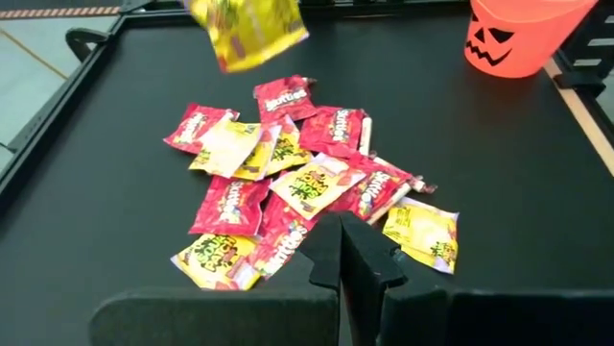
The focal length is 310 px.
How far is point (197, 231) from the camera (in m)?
0.326
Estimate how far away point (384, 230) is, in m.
0.306
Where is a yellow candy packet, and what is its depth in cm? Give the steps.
Location: (212, 260)
Edges: (172, 258), (249, 264)
Span in pixels = sqrt((249 - 172)^2 + (264 - 258)^2) = 77 px
True span: about 7.6 cm
Depth = focal length * true span / span in pixels = 310 * 7.6 / 77 = 30.6 cm
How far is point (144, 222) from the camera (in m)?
0.346
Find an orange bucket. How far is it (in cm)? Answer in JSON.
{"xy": [521, 29], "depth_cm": 38.5}
